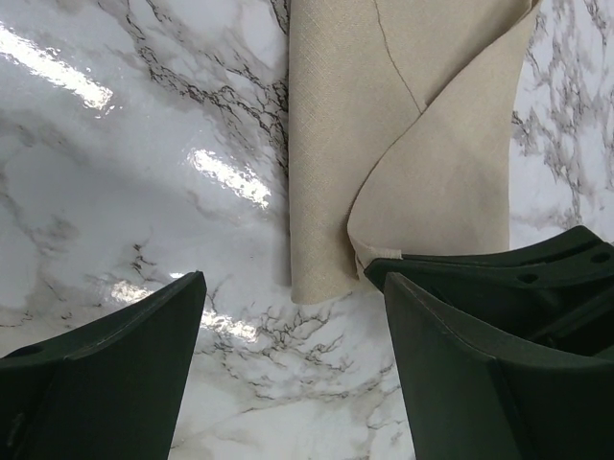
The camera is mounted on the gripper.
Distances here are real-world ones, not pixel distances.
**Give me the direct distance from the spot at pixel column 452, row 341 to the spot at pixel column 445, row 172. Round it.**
My estimate is 25 centimetres.

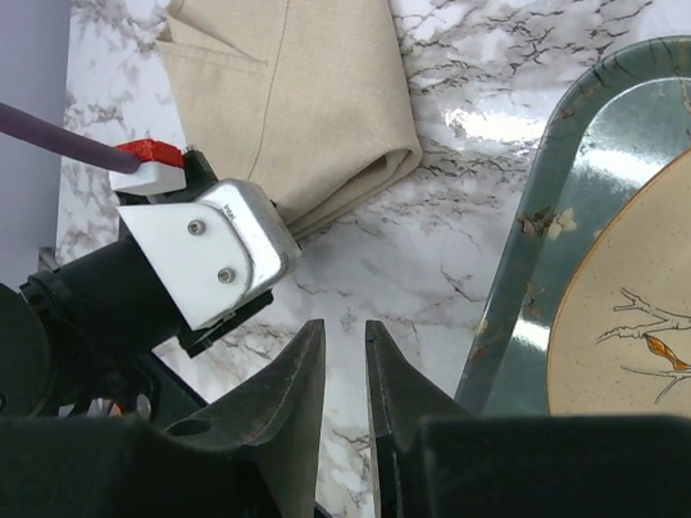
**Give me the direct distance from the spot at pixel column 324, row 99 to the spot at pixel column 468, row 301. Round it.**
My estimate is 17 centimetres.

